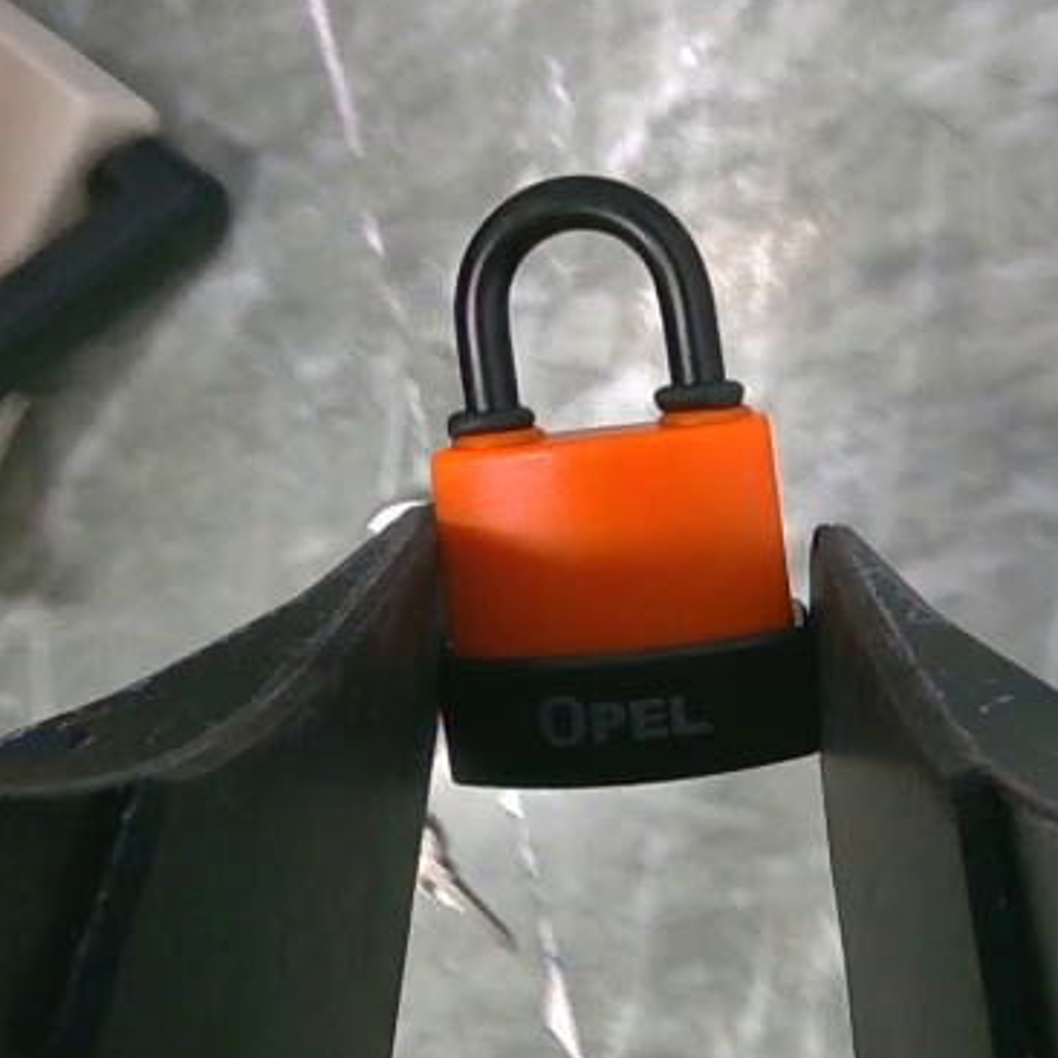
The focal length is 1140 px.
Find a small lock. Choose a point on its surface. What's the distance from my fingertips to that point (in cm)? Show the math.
Where the fingertips would meet: pixel (642, 543), depth ≈ 14.9 cm
Small lock: pixel (628, 646), depth ≈ 13.3 cm
Ahead = object depth - fingertip depth = 13.3 - 14.9 = -1.6 cm
Right of the fingertips ≈ -0.1 cm
Down from the fingertips ≈ 1.0 cm
Total distance = √(ahead² + right² + down²) = √((-1.6)² + (-0.1)² + 1.0²) = 1.9 cm
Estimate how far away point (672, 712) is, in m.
0.130
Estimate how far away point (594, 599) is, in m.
0.133
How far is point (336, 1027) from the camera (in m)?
0.091
